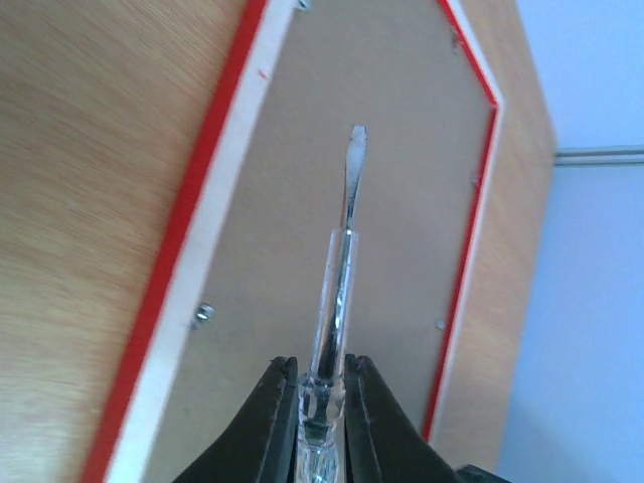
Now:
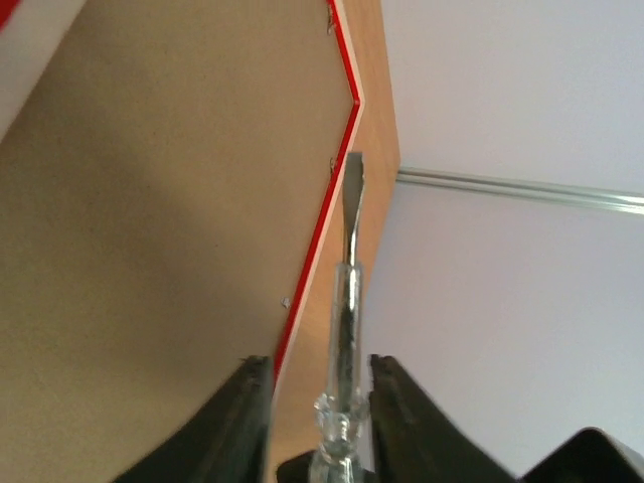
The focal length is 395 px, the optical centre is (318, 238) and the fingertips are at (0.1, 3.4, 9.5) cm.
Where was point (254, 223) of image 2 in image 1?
[399, 260]
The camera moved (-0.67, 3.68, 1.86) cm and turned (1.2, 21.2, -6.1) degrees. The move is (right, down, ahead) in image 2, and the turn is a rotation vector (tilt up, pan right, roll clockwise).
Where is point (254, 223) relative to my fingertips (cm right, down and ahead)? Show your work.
Match in image 1: (399, 260)
Lens distortion: small
Corrected for the turn = (399, 260) rotated by (-1.2, -21.2, 6.1) degrees = (248, 269)
Shift in y = 269 - 223 = 46 px
Pixels from centre = 269 - 238 = 31 px
Depth = (focal length · move down - pixels from centre · move ahead) / shift = (395 · 3.68 - 31 · 1.86) / 46 = (1453.6 - 57.66) / 46 = 1395.94 / 46 = 30.3 cm
Right of the camera = (x - centre x) · depth / focal length = (254 - 318) · 30.3 / 395 = -4.9 cm
Down from the camera = (y - centre y) · depth / focal length = (223 - 238) · 30.3 / 395 = -1.2 cm
From the fingertips = (right, down, depth) - fingertips = (-4.9, -1.2, 30.3) - (0.1, 3.4, 9.5) = (-5.0, -4.6, 20.8) cm
If I closed now, would that point be between the fingertips? no
